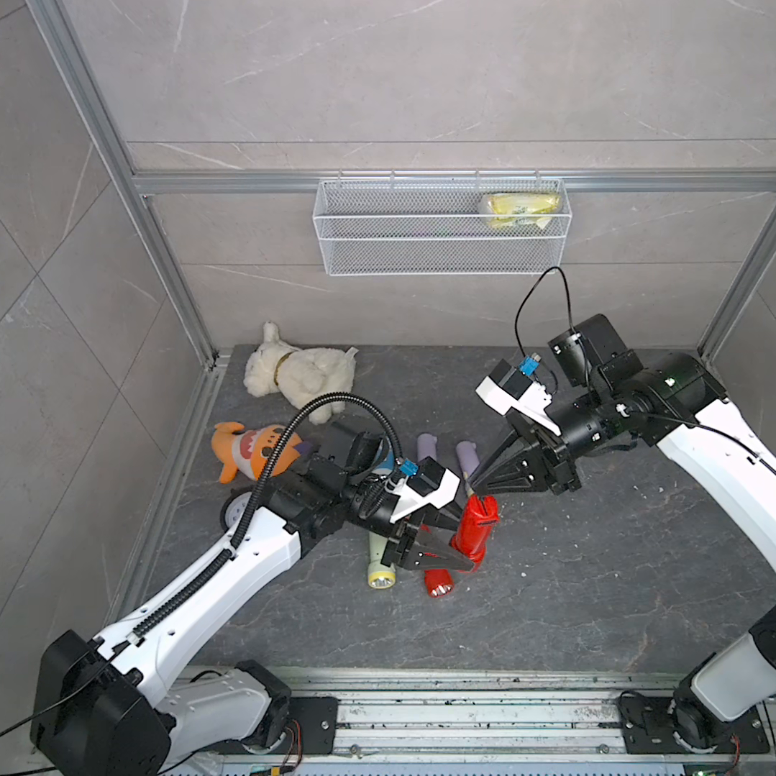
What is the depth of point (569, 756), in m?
0.73
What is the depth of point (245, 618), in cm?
85.4
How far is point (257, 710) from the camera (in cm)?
62.2
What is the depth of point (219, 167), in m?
0.93
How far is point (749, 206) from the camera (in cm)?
99.4
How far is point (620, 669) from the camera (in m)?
0.80
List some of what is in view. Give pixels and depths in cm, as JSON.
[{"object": "yellow item in basket", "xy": [509, 208], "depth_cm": 86.4}]
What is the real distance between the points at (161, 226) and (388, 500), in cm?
76.6
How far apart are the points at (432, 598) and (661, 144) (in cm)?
85.8
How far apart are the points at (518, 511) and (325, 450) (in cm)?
49.7
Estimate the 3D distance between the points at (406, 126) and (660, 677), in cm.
96.4
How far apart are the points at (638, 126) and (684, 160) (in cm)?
11.3
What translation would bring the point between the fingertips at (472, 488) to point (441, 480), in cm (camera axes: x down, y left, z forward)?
-1.1, 3.4, -1.4
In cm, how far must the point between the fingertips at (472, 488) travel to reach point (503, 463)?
4.9
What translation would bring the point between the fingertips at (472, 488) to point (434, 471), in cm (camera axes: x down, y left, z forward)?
-2.1, 4.2, -1.2
